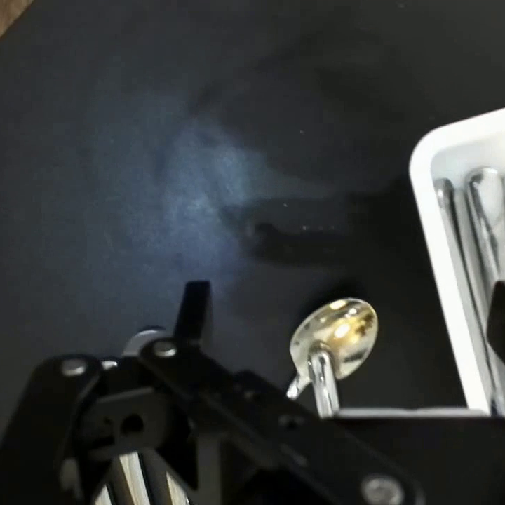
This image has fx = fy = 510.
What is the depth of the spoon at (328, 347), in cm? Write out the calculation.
True size ~ 5.4 cm
Edges: (309, 383), (356, 298)
Apparent size = sqrt((356 - 309)**2 + (383 - 298)**2) = 97 px
Depth = focal length * true size / apparent size = 510 * 5.4 / 97 = 28.4 cm
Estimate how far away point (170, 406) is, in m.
0.11
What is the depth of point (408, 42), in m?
0.26
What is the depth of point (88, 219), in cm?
28.4
